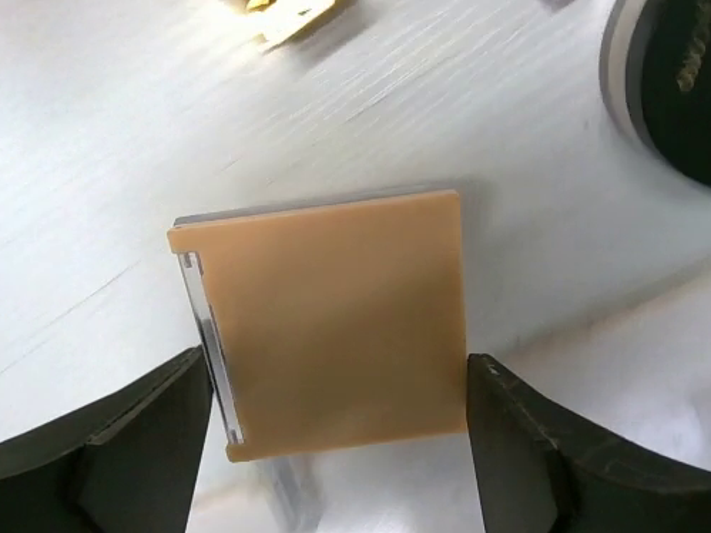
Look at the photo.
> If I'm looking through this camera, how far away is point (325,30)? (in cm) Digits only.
14.4
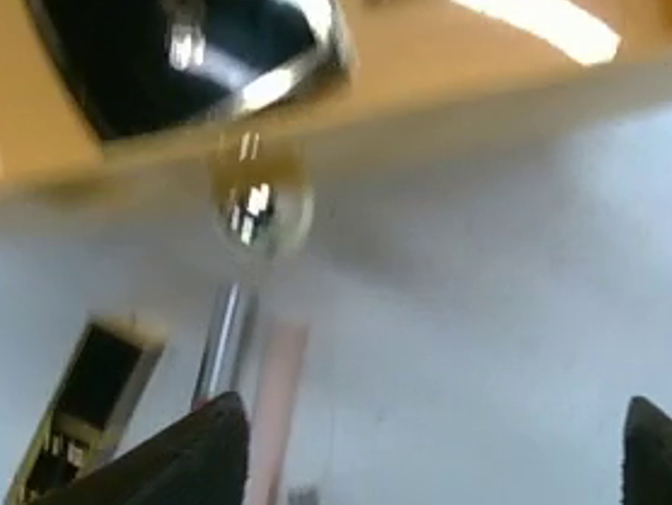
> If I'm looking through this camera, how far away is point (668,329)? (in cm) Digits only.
32.7
